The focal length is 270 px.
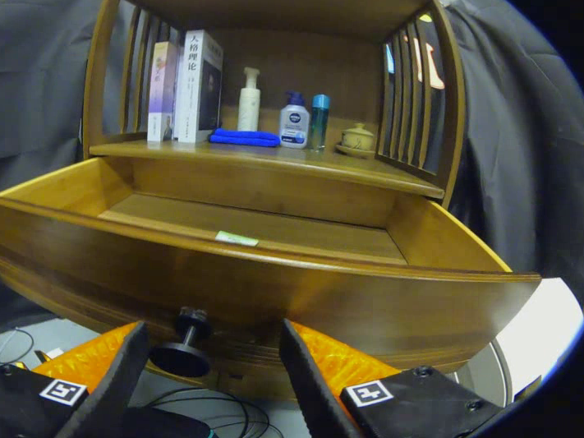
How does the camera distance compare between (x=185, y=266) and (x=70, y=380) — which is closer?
(x=70, y=380)

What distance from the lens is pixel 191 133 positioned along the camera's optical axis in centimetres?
44.9

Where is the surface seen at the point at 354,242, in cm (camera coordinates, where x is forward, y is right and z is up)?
(40.3, 9.7, -3.9)

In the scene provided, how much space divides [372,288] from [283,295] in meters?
0.047

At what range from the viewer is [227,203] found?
0.459m

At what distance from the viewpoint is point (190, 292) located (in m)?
0.138

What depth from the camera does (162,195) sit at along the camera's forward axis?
45.7 centimetres

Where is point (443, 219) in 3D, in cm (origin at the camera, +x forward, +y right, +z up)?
(28.9, 18.6, -0.1)

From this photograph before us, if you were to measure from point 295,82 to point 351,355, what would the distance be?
67.0cm

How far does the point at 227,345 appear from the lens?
0.512 feet

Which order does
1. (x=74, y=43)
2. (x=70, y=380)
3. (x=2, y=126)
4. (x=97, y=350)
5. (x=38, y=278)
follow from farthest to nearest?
(x=74, y=43) → (x=2, y=126) → (x=38, y=278) → (x=97, y=350) → (x=70, y=380)

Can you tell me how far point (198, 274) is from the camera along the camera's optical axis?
0.132m

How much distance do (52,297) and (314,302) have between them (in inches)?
8.65

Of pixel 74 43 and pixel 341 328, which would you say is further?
pixel 74 43

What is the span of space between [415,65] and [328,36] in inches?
11.44

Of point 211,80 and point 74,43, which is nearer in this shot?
point 211,80

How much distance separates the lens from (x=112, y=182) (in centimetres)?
37.8

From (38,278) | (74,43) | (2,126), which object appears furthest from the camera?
(74,43)

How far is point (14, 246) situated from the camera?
0.135 m

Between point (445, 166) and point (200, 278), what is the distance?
0.346 metres

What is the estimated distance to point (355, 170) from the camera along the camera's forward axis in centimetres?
36.0

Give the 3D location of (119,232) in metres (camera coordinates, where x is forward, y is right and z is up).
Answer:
(0.124, -0.092, -0.009)

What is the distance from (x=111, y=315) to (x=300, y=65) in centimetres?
69.8
